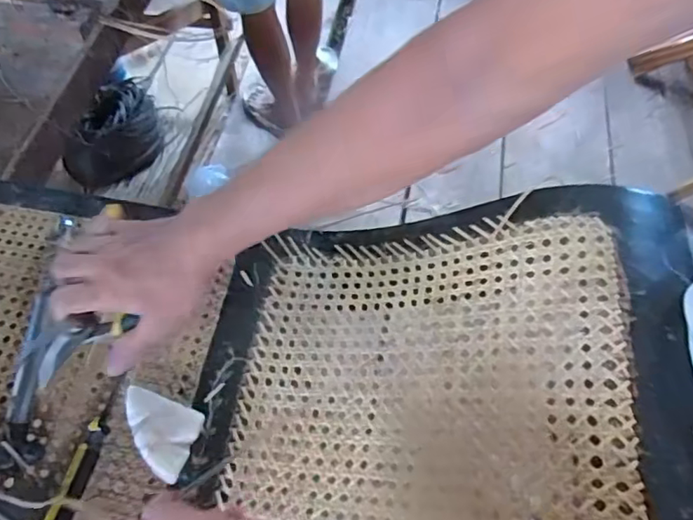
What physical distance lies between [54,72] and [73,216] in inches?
14.92

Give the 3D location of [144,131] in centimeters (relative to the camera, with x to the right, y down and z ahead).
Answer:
(-54.6, -34.6, 145.2)

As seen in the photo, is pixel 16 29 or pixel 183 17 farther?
pixel 183 17

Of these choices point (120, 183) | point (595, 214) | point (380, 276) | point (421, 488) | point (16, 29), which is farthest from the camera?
point (120, 183)

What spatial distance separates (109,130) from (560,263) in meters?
1.269

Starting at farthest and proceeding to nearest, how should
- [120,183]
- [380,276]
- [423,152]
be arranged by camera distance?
[120,183]
[380,276]
[423,152]

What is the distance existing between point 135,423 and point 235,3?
3.484 feet

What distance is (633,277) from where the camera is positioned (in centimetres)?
42.7

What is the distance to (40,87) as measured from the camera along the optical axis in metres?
0.805

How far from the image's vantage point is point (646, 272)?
430 mm

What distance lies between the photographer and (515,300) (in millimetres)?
447

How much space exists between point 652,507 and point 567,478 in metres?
0.045

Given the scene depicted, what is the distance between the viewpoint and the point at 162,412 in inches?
18.52

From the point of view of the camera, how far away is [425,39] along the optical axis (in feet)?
1.103

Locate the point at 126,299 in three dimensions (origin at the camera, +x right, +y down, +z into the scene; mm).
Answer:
(-174, 31, 432)

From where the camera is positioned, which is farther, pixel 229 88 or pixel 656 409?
pixel 229 88

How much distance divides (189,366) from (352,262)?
18.4 centimetres

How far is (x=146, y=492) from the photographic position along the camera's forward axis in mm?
454

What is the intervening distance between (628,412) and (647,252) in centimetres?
12.8

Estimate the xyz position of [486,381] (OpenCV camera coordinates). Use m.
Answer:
(0.100, 0.087, 0.423)

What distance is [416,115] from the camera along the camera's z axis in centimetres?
34.2

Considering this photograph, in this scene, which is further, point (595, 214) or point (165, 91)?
point (165, 91)

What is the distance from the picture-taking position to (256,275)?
55.9cm
